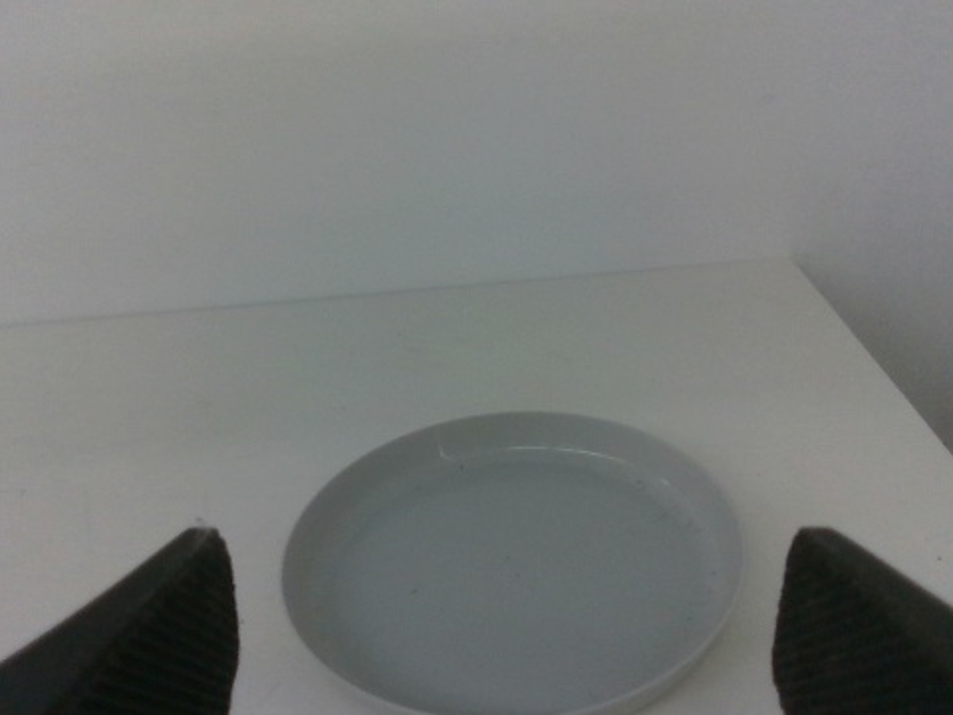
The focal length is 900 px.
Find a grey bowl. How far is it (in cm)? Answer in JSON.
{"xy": [513, 559], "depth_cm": 37.8}
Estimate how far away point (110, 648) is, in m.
0.09
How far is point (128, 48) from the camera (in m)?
0.57
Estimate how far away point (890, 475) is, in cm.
41.4
